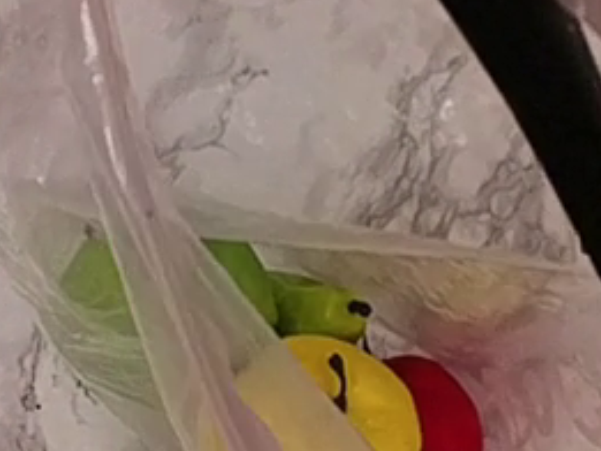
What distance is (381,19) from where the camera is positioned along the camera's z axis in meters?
0.470

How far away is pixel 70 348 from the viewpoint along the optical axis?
34.8cm

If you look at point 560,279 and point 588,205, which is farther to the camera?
point 560,279

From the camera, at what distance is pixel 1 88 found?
37.4 centimetres

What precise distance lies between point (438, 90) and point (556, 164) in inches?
14.97

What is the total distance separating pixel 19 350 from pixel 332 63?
232 millimetres

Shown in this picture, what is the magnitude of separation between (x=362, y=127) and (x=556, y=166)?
0.345 m

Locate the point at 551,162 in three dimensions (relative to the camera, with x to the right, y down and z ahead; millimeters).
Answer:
(32, -8, 98)

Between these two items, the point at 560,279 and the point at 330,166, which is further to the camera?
the point at 560,279

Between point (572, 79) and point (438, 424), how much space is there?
0.786 feet

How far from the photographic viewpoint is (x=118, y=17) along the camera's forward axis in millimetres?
408

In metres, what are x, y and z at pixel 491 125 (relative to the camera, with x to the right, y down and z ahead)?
(0.117, -0.062, 0.475)

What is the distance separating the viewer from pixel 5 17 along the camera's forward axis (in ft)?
1.258

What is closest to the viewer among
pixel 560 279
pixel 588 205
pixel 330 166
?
pixel 588 205

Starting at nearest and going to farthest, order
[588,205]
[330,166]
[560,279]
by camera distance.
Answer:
[588,205], [330,166], [560,279]

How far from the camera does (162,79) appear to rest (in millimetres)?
407

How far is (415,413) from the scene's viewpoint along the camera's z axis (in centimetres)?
27.6

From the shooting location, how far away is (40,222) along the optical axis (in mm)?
361

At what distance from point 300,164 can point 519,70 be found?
331 mm

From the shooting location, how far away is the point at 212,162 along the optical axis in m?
0.402

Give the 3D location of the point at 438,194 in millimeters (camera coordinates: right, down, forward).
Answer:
(78, -18, 445)

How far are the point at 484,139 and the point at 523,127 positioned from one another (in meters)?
0.386
